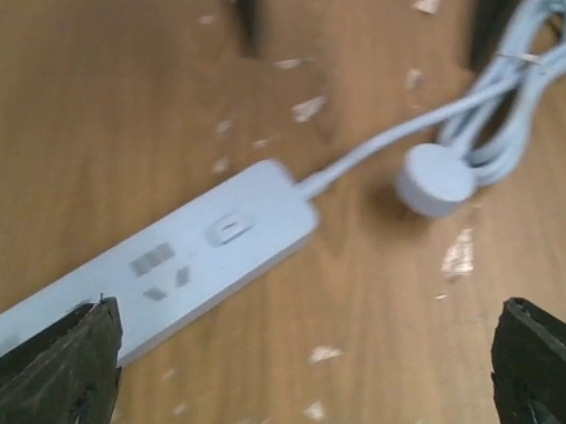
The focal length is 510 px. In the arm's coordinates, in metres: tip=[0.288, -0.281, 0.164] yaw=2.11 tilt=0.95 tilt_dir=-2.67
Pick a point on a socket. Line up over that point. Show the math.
Socket: pixel (185, 263)
Spot straight below the gripper: (277, 391)
Error right in the image ≈ -0.042 m
Error up in the image ≈ 0.051 m
Image right, in the arm's axes = (cos(yaw), sin(yaw)) = (cos(2.11), sin(2.11)) = (-0.513, 0.858)
Image up, in the arm's axes = (-sin(yaw), cos(yaw)) = (-0.858, -0.513)
Move = error right * image right + error up * image up = -0.042 * (-0.513, 0.858) + 0.051 * (-0.858, -0.513) = (-0.022, -0.062) m
Goal = tip + move = (0.288, -0.281) + (-0.022, -0.062) = (0.266, -0.343) m
Distance to move = sqrt((-0.022)^2 + (-0.062)^2) = 0.066 m
Lined up before the move (within 0.02 m)? 0.066 >= 0.02, so no
